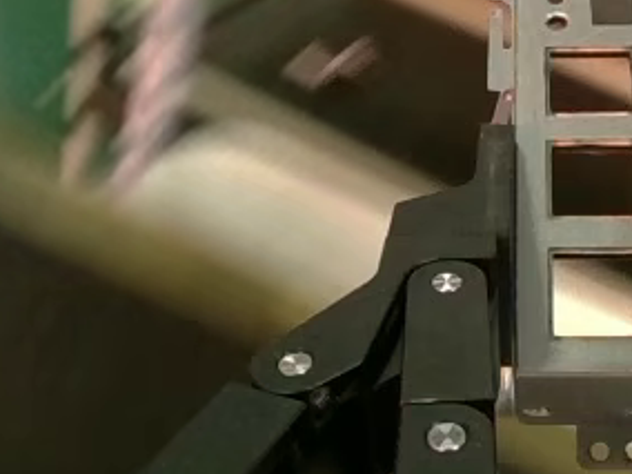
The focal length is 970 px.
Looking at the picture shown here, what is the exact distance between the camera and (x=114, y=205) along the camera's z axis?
0.523 m

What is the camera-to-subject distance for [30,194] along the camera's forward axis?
518 millimetres

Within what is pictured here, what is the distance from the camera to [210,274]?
0.509m

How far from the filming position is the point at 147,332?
1.568 feet

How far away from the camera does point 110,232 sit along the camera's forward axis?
511mm

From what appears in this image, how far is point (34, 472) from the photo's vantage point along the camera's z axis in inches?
16.65
